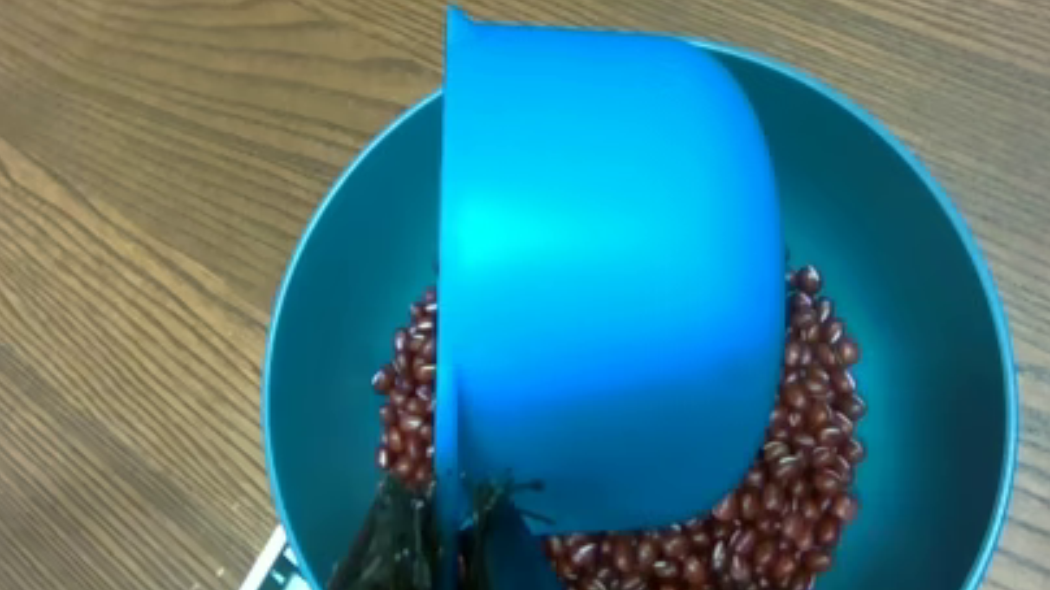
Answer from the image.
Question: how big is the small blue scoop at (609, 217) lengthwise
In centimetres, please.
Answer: 7 centimetres

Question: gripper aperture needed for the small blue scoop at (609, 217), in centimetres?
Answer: 5 centimetres

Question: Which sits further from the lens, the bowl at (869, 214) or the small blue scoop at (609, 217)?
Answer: the bowl

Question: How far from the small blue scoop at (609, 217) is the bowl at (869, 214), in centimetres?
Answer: 13 centimetres

